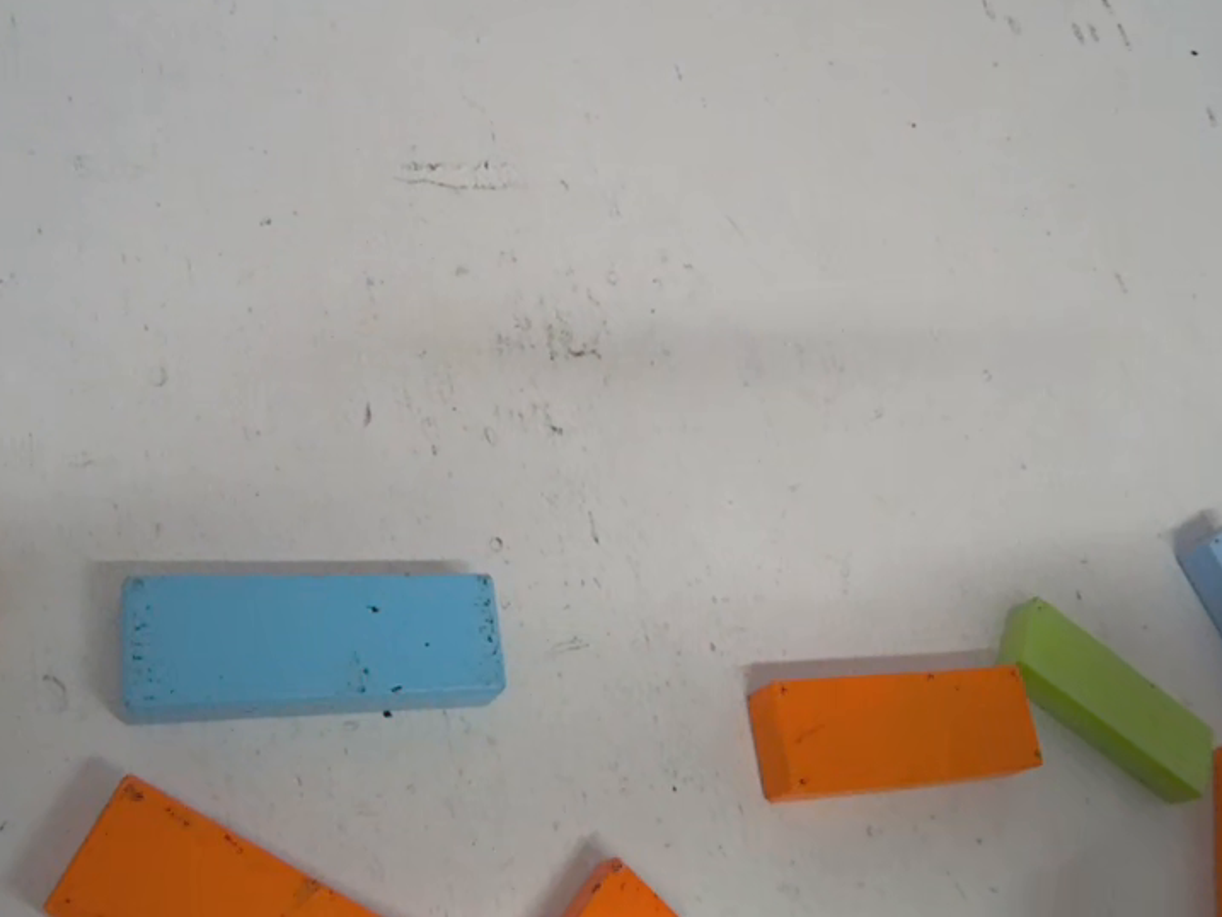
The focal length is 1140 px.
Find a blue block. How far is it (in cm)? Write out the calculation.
Location: (237, 646)
Edge pixels: (122, 650), (499, 635)
Size in the image = √((499 - 122)² + (650 - 635)²) = 377 px
Physical size ≈ 8.7 cm
Depth = focal length · physical size / size in the image = 1140 · 8.7 / 377 = 26.3 cm
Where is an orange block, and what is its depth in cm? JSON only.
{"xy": [169, 887], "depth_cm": 23.5}
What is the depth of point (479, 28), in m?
0.376
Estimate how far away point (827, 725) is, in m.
0.310
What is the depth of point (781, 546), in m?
0.343
